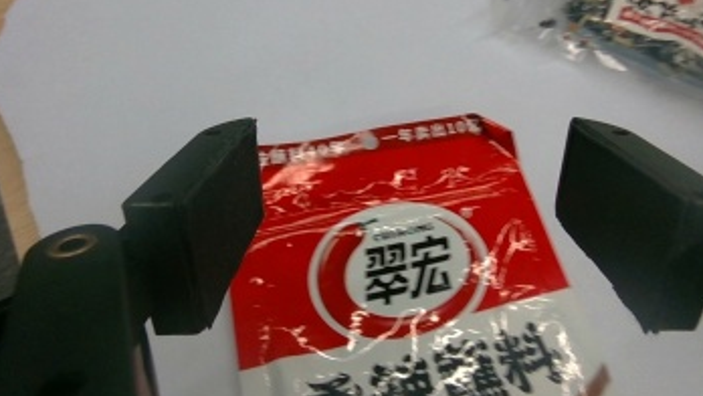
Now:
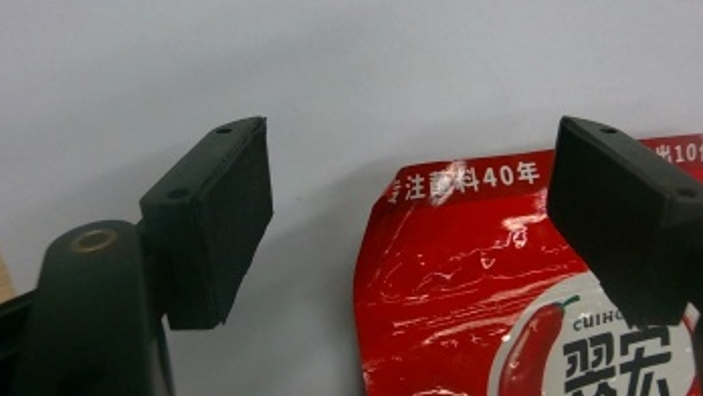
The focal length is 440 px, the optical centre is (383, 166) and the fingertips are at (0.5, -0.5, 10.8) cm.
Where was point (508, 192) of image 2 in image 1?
[330, 157]
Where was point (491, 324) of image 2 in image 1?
[309, 234]
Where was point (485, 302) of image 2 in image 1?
[306, 221]
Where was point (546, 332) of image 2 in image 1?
[350, 241]
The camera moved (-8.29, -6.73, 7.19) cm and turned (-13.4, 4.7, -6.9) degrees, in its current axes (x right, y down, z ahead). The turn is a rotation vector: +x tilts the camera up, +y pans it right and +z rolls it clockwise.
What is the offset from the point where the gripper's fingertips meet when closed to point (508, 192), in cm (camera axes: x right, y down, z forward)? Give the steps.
In image 1: (330, 157)
Lens distortion: small
With the camera's turn undone = (330, 157) rotated by (13.4, -4.7, 6.9) degrees = (298, 42)
Shift in x = 298 - 508 = -210 px
Pixels from centre = 298 - 383 = -85 px
Depth = (focal length * move right - pixels from centre * move ahead) / shift = (440 * (-8.29) - (-85) * 7.19) / (-210) = (-3647.6 - (-611.15)) / (-210) = -3036.45 / (-210) = 14.5 cm
Right of the camera = (x - centre x) * depth / focal length = (508 - 383) * 14.5 / 440 = 4.1 cm
Down from the camera = (y - centre y) * depth / focal length = (192 - 166) * 14.5 / 440 = 0.9 cm
From the fingertips = (right, down, depth) - fingertips = (4.1, 0.9, 14.5) - (0.5, -0.5, 10.8) = (3.6, 1.4, 3.7) cm
Between the fingers? no
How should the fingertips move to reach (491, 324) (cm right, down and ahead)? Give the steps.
In image 1: (309, 234)
Lens distortion: small
With the camera's turn undone = (309, 234) rotated by (13.4, -4.7, 6.9) degrees = (270, 119)
Shift in x = 270 - 491 = -221 px
Pixels from centre = 270 - 383 = -113 px
Depth = (focal length * move right - pixels from centre * move ahead) / shift = (440 * (-8.29) - (-113) * 7.19) / (-221) = (-3647.6 - (-812.47)) / (-221) = -2835.13 / (-221) = 12.8 cm
Right of the camera = (x - centre x) * depth / focal length = (491 - 383) * 12.8 / 440 = 3.1 cm
Down from the camera = (y - centre y) * depth / focal length = (324 - 166) * 12.8 / 440 = 4.6 cm
From the fingertips = (right, down, depth) - fingertips = (3.1, 4.6, 12.8) - (0.5, -0.5, 10.8) = (2.6, 5.1, 2.0) cm
Between the fingers? no
